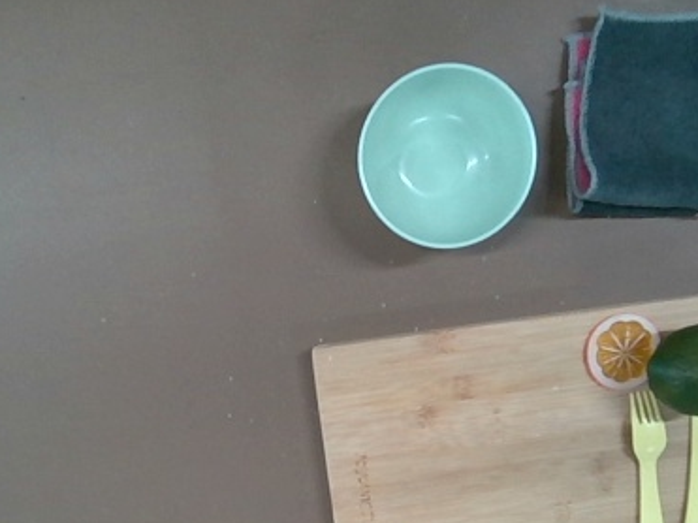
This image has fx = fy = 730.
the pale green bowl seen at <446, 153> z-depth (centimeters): 52
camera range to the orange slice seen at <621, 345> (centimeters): 55
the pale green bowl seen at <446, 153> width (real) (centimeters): 12
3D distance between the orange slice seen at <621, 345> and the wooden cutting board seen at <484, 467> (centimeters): 14
